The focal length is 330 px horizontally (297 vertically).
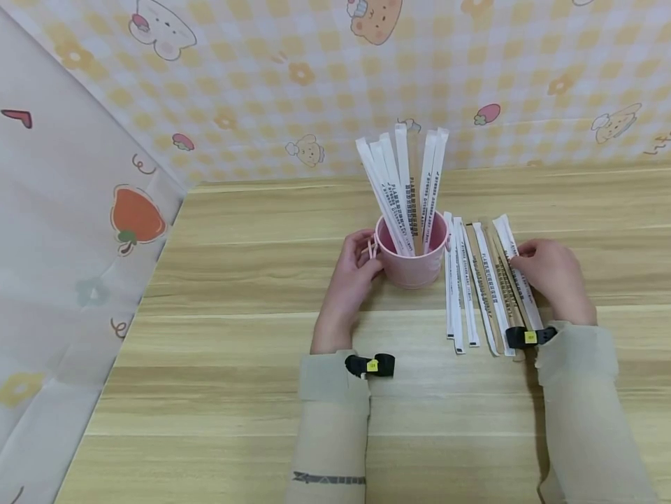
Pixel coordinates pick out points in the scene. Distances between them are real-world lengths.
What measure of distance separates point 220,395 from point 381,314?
0.800ft

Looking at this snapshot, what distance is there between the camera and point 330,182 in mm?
658

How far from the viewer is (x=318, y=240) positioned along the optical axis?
0.564 metres

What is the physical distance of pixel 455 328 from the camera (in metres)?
0.431

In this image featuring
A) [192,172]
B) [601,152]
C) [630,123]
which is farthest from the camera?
[192,172]

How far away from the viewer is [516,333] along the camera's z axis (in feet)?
1.279

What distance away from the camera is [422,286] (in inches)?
18.77

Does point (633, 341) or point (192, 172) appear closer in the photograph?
point (633, 341)

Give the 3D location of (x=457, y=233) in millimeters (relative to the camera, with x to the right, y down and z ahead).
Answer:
(200, -34, 513)

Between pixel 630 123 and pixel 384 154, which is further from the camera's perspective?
pixel 630 123

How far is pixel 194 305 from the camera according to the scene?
1.774 feet

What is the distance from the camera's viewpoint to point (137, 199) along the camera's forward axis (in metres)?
0.576

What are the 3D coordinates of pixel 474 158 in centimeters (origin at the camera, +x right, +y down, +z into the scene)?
(25.4, -19.0, 57.0)

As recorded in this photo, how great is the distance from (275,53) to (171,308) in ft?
1.419

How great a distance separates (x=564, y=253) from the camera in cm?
37.6

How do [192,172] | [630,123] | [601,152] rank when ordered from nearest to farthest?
1. [630,123]
2. [601,152]
3. [192,172]

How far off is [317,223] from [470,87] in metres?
0.335

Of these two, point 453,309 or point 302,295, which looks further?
point 302,295

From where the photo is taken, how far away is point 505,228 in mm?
490

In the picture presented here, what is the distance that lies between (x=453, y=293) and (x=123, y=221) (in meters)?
0.515

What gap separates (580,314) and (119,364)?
0.609 metres

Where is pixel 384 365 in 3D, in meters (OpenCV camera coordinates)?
(0.064, 0.166, 0.424)

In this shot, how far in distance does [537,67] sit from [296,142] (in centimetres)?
38.3
